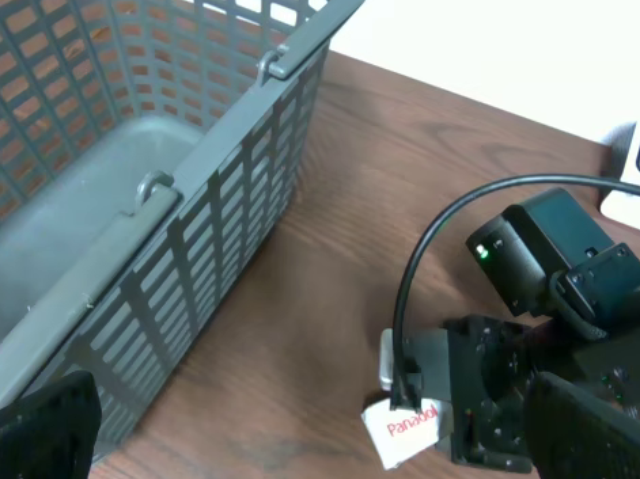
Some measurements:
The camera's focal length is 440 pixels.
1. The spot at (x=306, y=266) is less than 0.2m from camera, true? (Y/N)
N
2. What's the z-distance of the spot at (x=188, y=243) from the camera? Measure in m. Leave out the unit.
0.243
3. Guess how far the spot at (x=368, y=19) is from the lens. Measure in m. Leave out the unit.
0.656
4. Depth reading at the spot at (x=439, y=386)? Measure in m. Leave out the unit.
0.329
